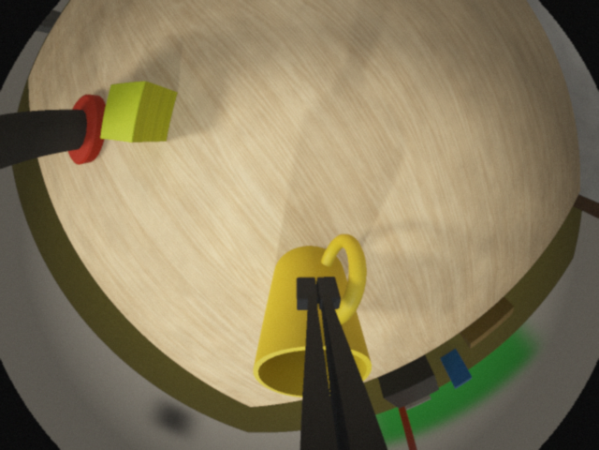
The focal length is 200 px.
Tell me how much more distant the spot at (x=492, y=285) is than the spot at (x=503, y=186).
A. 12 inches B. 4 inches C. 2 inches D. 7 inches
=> C
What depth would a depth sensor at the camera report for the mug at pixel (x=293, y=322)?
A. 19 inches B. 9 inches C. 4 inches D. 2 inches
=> C
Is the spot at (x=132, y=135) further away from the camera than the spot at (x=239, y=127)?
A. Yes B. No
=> B
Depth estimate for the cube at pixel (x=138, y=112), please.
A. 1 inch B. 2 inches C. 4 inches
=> C
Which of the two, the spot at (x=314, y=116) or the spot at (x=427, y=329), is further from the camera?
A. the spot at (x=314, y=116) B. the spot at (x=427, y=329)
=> B
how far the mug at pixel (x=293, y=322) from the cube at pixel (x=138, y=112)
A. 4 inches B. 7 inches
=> B
